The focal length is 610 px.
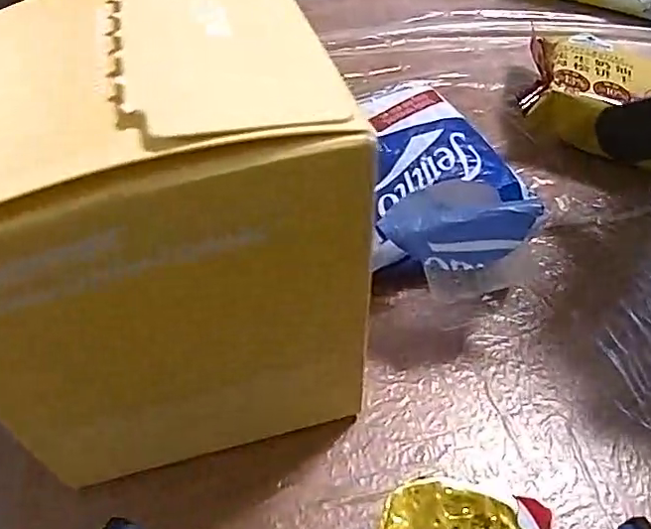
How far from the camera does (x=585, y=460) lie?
5.27 inches

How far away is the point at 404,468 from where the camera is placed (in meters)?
0.134

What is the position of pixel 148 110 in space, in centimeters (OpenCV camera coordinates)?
(-2.3, -2.1, 7.7)

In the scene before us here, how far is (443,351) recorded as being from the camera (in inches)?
6.10

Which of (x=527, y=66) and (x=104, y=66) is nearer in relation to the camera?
(x=104, y=66)

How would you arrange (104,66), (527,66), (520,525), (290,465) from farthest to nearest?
(527,66)
(290,465)
(520,525)
(104,66)

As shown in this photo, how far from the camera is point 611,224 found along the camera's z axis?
18.5 centimetres

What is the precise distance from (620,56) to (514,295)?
0.117 m

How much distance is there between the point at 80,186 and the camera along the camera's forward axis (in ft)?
0.242

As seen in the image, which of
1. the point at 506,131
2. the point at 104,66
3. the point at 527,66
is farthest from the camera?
the point at 527,66

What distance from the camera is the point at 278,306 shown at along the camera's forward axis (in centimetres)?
10.1

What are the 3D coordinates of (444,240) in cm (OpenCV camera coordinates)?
(2.8, -0.6, 14.2)

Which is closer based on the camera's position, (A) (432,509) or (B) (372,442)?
(A) (432,509)

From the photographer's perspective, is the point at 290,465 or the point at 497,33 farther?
the point at 497,33

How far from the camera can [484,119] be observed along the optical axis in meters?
0.219

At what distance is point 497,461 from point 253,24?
10.8cm

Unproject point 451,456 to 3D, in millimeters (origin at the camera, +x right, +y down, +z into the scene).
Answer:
(29, 45, 136)

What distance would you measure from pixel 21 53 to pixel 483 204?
11.1 cm

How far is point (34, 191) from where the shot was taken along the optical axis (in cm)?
7.1

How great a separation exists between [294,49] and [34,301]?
0.178 feet

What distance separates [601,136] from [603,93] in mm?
31

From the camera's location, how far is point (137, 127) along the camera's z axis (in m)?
0.077

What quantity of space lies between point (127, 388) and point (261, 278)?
0.035 meters
